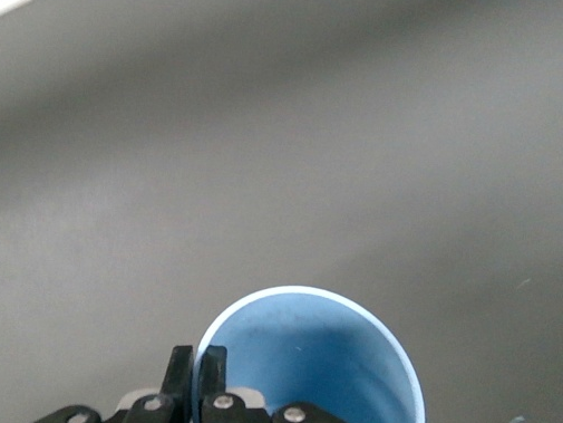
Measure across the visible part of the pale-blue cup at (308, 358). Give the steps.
Real span ≈ 7.5 cm
Endpoints: (207, 331), (421, 389)
Apparent span = √((421 - 207)² + (389 - 331)²) = 222 px
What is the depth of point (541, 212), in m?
0.457
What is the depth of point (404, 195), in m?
0.462
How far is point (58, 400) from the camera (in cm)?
49.3
